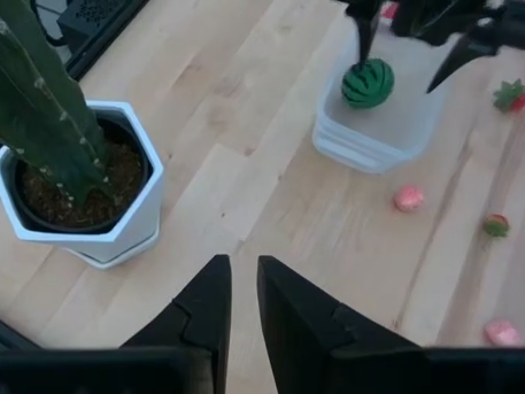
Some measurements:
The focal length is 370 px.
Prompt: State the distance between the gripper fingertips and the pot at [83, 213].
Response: 0.23 m

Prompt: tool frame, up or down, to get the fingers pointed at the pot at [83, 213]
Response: down

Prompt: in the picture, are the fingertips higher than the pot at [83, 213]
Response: no

